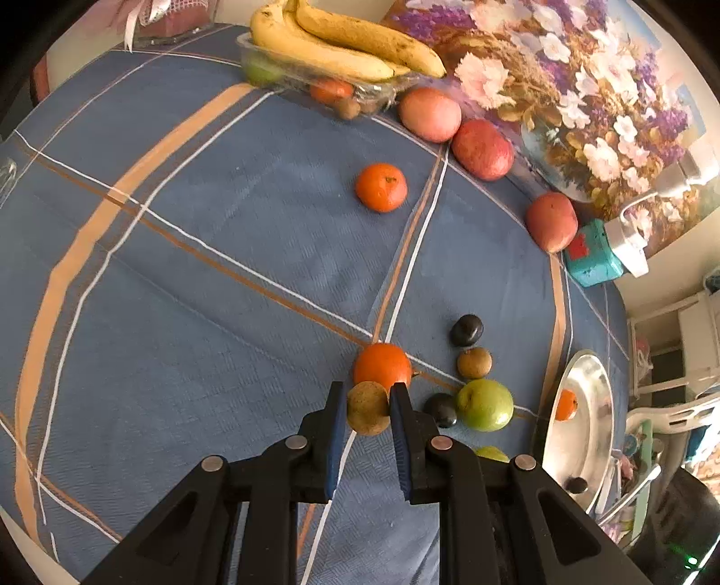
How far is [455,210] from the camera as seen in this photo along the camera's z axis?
0.24 meters

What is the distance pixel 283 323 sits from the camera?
15.9 centimetres

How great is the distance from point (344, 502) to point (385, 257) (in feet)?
0.56

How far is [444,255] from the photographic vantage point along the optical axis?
8.76 inches

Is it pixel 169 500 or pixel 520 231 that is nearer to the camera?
pixel 169 500

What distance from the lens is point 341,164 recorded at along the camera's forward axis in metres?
0.21

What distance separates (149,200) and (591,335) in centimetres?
53.6

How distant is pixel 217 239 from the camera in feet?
0.50

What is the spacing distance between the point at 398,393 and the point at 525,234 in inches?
11.59

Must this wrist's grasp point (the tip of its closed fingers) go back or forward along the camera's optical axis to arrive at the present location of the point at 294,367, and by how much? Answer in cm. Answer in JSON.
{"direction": "forward", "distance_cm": 2.5}

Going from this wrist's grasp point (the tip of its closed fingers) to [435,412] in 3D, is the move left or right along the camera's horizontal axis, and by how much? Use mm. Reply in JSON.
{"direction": "right", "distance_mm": 47}

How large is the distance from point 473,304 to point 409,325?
0.07 meters

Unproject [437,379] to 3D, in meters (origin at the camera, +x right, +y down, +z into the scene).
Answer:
(0.053, 0.046, 0.192)

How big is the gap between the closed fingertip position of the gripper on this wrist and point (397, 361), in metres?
0.03

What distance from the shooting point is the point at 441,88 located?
248 millimetres

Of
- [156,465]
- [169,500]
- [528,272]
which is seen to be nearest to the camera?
[169,500]

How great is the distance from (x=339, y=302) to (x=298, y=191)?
0.293 ft

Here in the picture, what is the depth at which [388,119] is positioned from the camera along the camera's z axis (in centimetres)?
24.8

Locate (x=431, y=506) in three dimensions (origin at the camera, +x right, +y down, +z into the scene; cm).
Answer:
(5.0, 14.0, 16.4)

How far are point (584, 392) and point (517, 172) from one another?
32.0 centimetres

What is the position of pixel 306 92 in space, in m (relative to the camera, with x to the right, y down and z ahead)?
(-0.057, -0.223, 0.205)

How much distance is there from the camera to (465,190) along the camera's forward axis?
260 millimetres

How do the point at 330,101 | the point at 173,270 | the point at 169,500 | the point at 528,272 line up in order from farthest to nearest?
the point at 528,272
the point at 330,101
the point at 173,270
the point at 169,500

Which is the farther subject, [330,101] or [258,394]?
[330,101]

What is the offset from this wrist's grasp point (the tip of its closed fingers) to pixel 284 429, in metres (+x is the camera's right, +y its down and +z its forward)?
(-0.045, 0.030, 0.013)

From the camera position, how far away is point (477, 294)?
0.23 meters

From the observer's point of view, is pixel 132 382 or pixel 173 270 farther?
pixel 173 270
